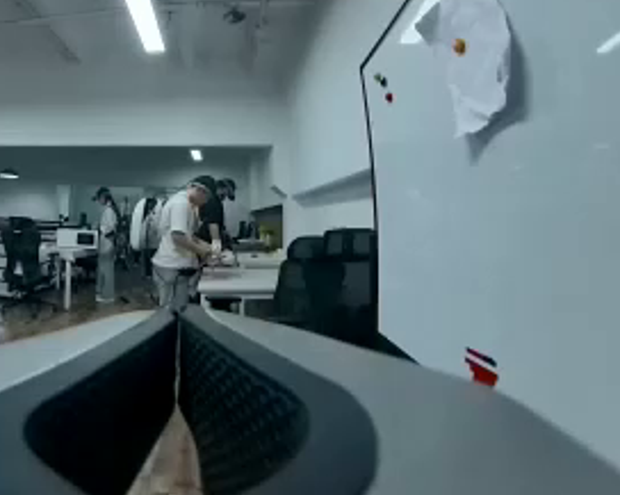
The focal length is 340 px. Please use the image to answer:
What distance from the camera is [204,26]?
288.1 centimetres

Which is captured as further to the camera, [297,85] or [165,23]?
[297,85]

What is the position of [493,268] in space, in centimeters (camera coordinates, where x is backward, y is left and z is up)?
(-66.3, -33.7, -4.8)

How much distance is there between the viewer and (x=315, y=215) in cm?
351.3

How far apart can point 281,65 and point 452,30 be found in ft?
11.93

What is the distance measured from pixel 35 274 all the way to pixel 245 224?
296.2 cm

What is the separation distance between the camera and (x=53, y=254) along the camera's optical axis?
3.52 meters

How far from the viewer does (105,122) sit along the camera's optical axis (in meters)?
3.45

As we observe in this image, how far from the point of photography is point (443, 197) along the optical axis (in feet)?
2.64

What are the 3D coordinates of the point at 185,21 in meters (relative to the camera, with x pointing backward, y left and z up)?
(-2.720, 1.111, 2.194)

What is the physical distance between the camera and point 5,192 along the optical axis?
3.53m

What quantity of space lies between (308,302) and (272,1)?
235.5cm

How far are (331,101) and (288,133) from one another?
1.67m

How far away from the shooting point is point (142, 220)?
273.4cm

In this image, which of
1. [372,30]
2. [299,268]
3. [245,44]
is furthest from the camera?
[245,44]

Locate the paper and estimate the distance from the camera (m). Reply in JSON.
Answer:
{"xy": [470, 53], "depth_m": 0.604}

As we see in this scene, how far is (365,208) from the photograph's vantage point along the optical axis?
241.1 cm

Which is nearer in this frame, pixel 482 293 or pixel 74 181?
pixel 482 293
